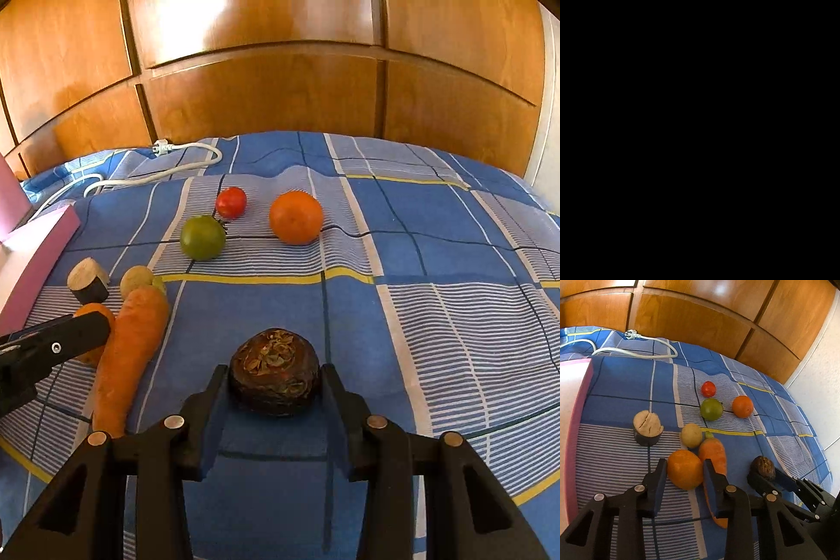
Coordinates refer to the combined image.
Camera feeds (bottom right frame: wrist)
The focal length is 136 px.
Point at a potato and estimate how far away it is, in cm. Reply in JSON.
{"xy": [691, 435], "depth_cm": 15.1}
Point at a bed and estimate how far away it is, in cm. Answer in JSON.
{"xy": [796, 427], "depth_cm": 30.0}
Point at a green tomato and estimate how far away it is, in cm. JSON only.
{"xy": [711, 409], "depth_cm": 18.4}
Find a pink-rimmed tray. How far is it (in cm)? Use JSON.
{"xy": [572, 434], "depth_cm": 9.7}
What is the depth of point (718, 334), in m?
0.356
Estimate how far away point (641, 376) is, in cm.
20.8
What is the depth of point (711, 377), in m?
0.281
